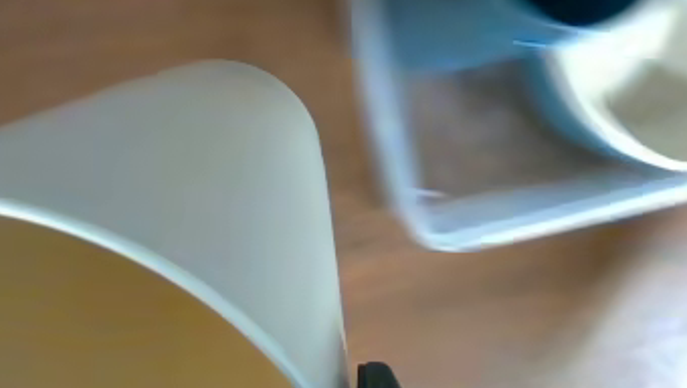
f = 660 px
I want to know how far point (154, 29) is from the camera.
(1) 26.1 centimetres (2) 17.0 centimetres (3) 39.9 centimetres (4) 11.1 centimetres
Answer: 3
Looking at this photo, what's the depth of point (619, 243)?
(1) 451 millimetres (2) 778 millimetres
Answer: 1
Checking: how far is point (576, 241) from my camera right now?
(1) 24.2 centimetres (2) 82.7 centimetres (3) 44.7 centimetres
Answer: 3
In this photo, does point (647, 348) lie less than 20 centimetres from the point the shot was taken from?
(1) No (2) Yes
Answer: 1
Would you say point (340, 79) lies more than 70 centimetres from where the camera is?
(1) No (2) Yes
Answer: 1
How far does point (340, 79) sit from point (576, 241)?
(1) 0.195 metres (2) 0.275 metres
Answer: 1
